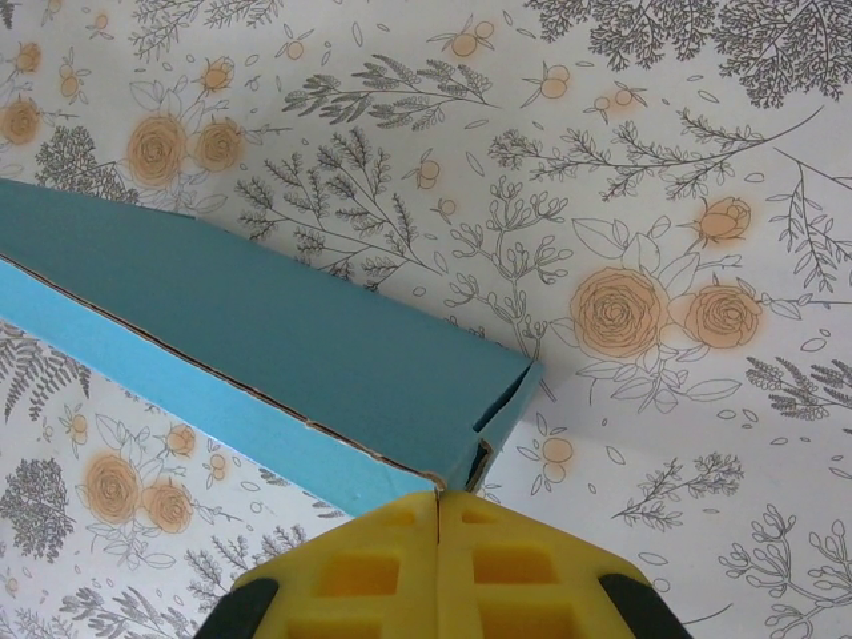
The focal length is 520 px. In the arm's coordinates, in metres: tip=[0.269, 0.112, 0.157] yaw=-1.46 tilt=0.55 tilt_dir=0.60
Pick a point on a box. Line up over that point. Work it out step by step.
Box: pixel (353, 393)
Going straight down, the gripper lands at: (523, 411)
Error right in the image: about -0.024 m
Error up in the image: about 0.020 m
Image right, in the arm's axes = (cos(yaw), sin(yaw)) = (cos(-1.46), sin(-1.46)) = (0.111, -0.994)
Image up, in the arm's axes = (-sin(yaw), cos(yaw)) = (0.994, 0.111)
Move = error right * image right + error up * image up = -0.024 * (0.111, -0.994) + 0.020 * (0.994, 0.111) = (0.017, 0.026) m
New position = tip + move = (0.269, 0.112) + (0.017, 0.026) = (0.286, 0.138) m
Length of the move = sqrt(0.017^2 + 0.026^2) = 0.031 m
Lined up already (within 0.02 m)? 0.031 >= 0.02, so no
